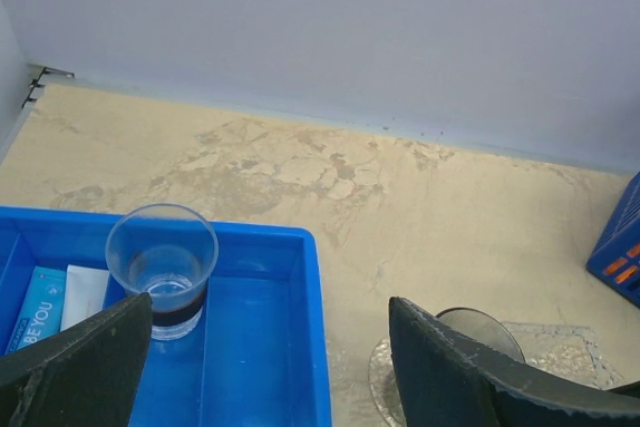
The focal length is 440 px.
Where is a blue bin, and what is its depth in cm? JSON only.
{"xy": [232, 405], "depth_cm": 37.9}
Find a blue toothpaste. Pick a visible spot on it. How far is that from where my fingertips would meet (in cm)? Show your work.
Where the fingertips would meet: pixel (268, 308), depth ≈ 14.8 cm
Blue toothpaste: pixel (41, 311), depth ≈ 37.1 cm
Forward = object depth - fingertip depth = 37.1 - 14.8 = 22.3 cm
Right of the fingertips ≈ -20.7 cm
Down from the fingertips ≈ 4.0 cm
Straight-line distance = √(forward² + right² + down²) = √(22.3² + (-20.7)² + 4.0²) = 30.7 cm
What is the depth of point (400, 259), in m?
0.51
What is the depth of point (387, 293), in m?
0.48
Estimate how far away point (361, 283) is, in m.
0.48
